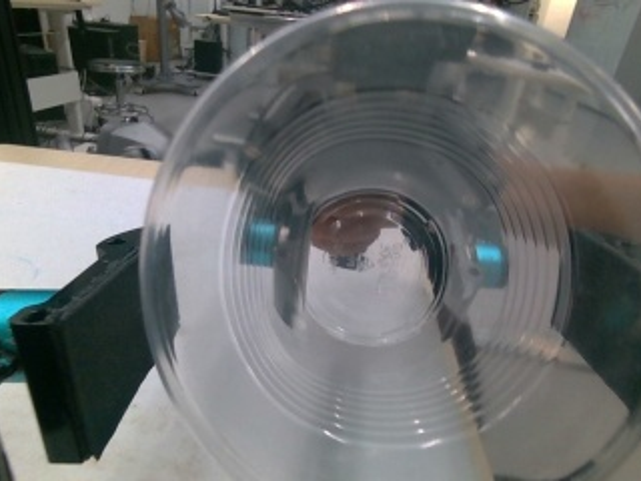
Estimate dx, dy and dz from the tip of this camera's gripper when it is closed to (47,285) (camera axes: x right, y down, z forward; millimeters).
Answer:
(-215, 26, 212)

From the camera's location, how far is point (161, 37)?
3.932 m

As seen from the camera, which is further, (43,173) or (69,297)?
(43,173)

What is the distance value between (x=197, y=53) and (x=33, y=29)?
169.4 cm

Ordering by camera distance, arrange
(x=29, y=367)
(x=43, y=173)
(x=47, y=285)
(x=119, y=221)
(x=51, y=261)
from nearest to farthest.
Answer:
(x=29, y=367) < (x=47, y=285) < (x=51, y=261) < (x=119, y=221) < (x=43, y=173)

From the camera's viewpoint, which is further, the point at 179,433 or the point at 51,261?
the point at 51,261

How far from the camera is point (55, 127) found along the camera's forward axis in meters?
2.577

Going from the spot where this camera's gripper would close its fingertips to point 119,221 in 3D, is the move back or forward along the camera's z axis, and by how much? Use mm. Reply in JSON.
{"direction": "forward", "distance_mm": 312}

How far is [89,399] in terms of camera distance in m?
0.068

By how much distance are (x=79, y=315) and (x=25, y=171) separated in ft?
1.801

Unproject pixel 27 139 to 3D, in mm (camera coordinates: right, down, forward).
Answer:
(-818, -282, 1213)

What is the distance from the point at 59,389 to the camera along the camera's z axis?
64mm

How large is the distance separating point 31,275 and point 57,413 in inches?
12.75

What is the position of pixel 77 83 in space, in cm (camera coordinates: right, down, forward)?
(-135.9, -88.0, 242.9)

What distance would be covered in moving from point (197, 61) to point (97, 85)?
149.6 centimetres

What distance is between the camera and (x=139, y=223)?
427mm

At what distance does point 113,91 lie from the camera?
3.056 metres

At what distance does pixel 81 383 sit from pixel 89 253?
34.4 cm

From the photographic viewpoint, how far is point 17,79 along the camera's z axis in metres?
1.161

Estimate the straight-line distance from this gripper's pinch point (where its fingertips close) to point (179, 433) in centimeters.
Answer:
17.0

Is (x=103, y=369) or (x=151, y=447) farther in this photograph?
(x=151, y=447)

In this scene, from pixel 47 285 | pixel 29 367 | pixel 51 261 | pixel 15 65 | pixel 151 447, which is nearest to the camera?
pixel 29 367

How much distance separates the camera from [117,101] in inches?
114.92

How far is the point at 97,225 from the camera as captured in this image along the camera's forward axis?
416mm

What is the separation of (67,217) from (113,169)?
0.486 ft

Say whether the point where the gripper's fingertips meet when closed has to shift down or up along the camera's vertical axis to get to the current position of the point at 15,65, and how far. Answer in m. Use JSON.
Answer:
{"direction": "up", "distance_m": 0.469}

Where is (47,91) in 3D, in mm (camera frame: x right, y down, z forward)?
(-1396, -763, 2219)
